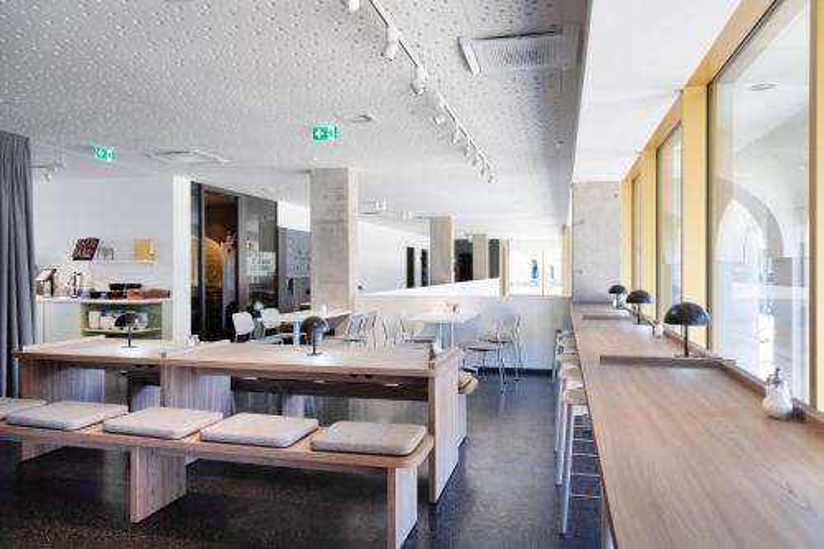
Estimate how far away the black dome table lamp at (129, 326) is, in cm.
391.4
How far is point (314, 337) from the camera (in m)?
3.322
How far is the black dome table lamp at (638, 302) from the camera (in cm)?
369.3
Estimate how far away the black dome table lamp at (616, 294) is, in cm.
492.0
